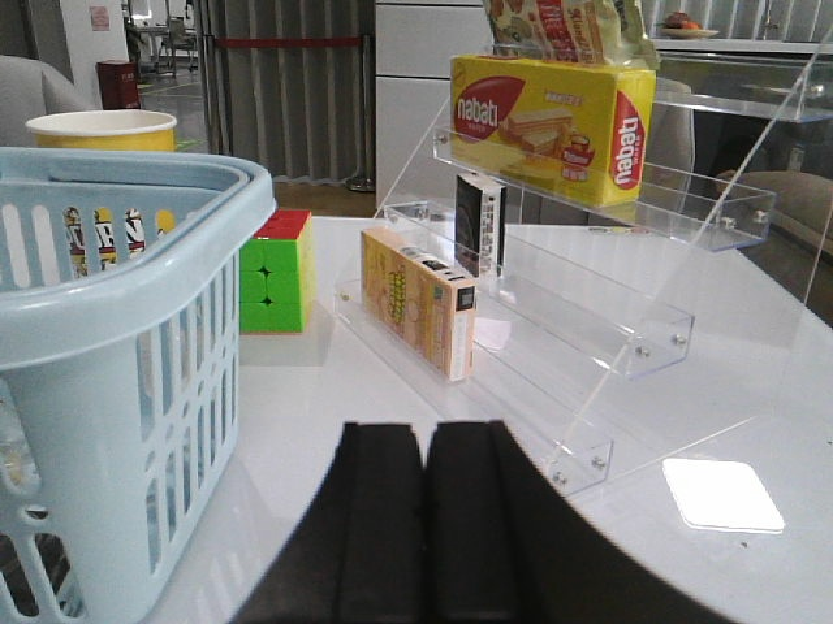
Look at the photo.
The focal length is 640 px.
> Need to know how long the small dark box near x=480, y=225 is before moving on. Measure in metres.
0.080 m
> Can you tell me which is farther away, the yellow nabati box near x=553, y=117 or the coloured cube near x=276, y=272?
the coloured cube
> What is the depth value of the orange box near x=417, y=299 (metres)?
0.518 m
